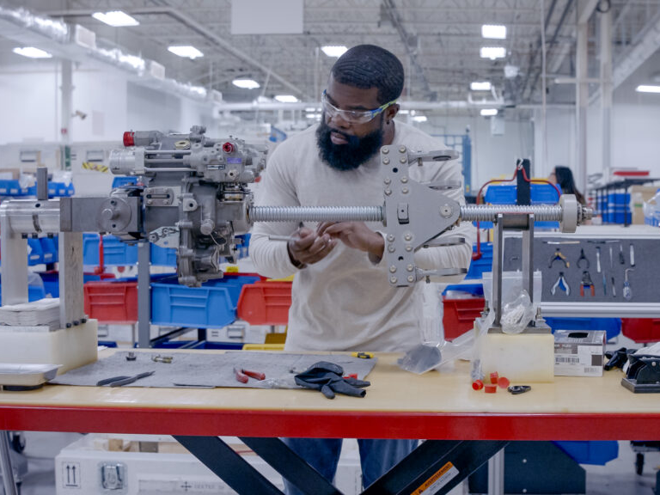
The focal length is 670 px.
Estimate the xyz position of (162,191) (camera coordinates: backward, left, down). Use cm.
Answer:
(-132, 33, -11)

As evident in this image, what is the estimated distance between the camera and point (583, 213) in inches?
52.0

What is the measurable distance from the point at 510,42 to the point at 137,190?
12.6 metres

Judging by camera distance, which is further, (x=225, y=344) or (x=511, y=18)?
(x=511, y=18)

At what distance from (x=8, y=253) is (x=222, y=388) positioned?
0.59m

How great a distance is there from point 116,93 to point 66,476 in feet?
36.6

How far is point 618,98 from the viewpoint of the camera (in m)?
15.2

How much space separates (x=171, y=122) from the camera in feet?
49.5

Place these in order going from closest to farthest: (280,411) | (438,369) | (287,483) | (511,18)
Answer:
(280,411) → (438,369) → (287,483) → (511,18)

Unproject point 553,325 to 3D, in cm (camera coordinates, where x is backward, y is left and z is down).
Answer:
(-298, -99, 34)

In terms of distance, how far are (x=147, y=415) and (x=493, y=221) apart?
75cm

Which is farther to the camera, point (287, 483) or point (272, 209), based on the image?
point (287, 483)

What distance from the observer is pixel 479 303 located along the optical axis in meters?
2.94

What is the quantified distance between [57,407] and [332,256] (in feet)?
2.45

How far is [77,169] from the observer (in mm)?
6668

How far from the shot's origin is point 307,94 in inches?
699

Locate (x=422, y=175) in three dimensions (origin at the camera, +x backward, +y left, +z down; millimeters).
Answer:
(-1667, -229, -178)

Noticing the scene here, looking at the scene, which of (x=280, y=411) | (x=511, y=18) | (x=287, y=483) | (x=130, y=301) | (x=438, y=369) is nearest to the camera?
(x=280, y=411)

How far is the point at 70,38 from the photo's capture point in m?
8.86

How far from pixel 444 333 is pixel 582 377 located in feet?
5.33

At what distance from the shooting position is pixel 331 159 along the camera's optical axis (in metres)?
1.69

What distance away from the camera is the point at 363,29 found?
12.0 metres
